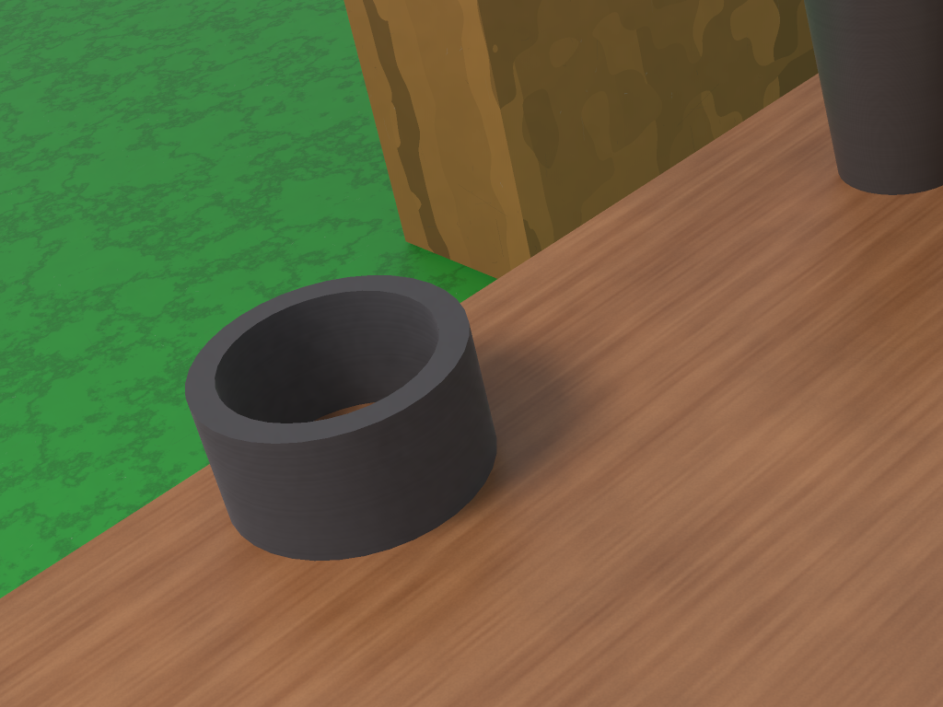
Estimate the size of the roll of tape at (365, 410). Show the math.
Physical size ≈ 9.2 cm
Edge pixels: (211, 466), (479, 370)
Apparent size = sqrt((479 - 211)^2 + (466 - 370)^2) = 285 px
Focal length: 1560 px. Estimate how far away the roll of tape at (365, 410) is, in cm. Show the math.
Distance from the camera = focal length * physical size / apparent size = 1560 * 9.2 / 285 = 50.4 cm
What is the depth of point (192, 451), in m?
1.861
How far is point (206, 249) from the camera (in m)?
2.292
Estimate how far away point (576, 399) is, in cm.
54.7
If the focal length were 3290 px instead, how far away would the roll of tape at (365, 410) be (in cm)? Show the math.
Distance from the camera = focal length * physical size / apparent size = 3290 * 9.2 / 285 = 106.2 cm
